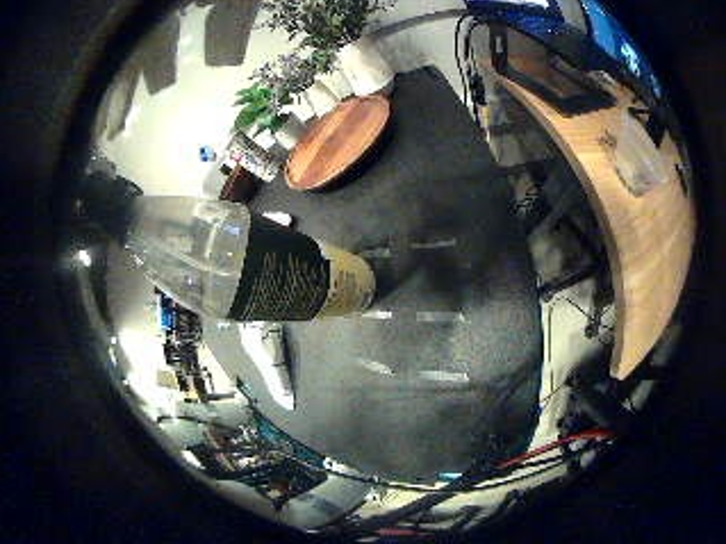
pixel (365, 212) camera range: 23.4 cm
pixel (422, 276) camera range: 18.0 cm
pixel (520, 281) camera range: 12.5 cm
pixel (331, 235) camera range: 26.3 cm
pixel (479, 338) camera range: 14.2 cm
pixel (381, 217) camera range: 21.9 cm
